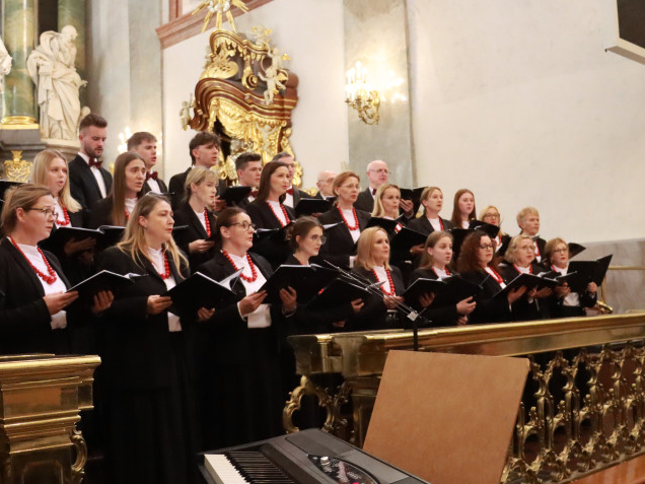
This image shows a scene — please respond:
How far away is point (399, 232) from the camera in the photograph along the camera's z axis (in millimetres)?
5605

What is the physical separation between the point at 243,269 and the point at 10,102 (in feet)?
33.8

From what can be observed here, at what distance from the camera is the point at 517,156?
9187 mm

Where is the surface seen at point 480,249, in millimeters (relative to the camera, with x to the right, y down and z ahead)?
(1131, 52, 5665)

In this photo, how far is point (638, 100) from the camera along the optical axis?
816 cm

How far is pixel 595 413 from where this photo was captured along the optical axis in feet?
14.4

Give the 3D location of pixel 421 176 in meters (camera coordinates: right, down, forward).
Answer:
(1.28, -0.85, 10.25)

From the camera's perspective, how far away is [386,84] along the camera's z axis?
1052cm

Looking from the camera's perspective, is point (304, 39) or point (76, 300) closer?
point (76, 300)

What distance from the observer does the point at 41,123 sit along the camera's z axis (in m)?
13.6

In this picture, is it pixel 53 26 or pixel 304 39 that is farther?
pixel 53 26

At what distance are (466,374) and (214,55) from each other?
1025cm

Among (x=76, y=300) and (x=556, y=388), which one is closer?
(x=76, y=300)

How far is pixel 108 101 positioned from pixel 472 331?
43.3 feet

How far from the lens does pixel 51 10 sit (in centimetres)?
1604

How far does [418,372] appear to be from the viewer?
230cm

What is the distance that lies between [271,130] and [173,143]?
2817mm

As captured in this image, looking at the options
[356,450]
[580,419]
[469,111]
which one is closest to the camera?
[356,450]

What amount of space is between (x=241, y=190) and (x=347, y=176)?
1.12m

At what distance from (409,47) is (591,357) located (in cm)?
676

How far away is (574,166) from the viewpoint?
869 centimetres

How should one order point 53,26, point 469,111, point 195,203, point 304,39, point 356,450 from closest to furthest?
point 356,450 < point 195,203 < point 469,111 < point 304,39 < point 53,26

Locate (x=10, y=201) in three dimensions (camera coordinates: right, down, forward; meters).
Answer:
(-1.44, -0.19, 3.66)
